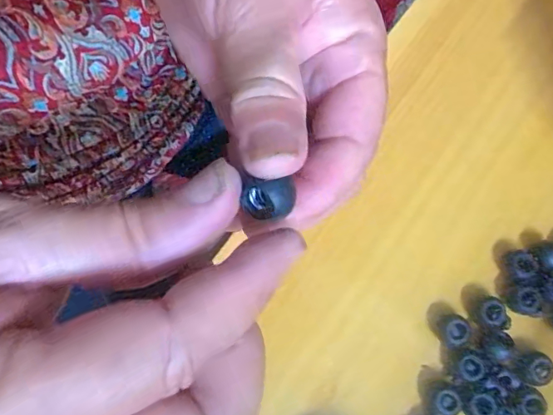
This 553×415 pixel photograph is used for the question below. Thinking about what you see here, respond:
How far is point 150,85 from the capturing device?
0.259m

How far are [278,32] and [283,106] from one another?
0.080 ft

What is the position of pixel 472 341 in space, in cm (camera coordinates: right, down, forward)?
(9.3, 6.4, 22.0)

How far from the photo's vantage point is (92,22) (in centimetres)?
20.5

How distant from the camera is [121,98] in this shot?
25.0cm

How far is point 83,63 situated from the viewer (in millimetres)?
212

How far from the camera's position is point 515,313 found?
0.229 metres

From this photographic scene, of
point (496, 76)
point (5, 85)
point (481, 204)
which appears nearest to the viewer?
point (5, 85)

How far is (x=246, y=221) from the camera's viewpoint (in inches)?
4.94

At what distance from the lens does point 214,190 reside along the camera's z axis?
114 mm

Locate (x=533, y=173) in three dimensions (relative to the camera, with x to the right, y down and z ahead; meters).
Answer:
(0.141, -0.019, 0.254)

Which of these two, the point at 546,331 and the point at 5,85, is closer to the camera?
the point at 5,85

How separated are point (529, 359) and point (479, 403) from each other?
33mm

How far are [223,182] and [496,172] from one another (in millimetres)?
194

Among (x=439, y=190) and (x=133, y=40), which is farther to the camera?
(x=439, y=190)

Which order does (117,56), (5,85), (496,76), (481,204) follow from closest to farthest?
(5,85) → (117,56) → (481,204) → (496,76)

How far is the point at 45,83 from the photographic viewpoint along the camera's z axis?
0.672 ft

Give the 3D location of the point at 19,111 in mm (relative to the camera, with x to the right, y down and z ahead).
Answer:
(-113, -42, 205)

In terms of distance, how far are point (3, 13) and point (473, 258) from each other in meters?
0.239

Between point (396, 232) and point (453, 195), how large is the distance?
38 mm

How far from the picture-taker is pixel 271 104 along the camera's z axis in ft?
0.434

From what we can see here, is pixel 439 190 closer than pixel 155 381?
No

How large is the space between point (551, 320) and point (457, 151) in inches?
3.88
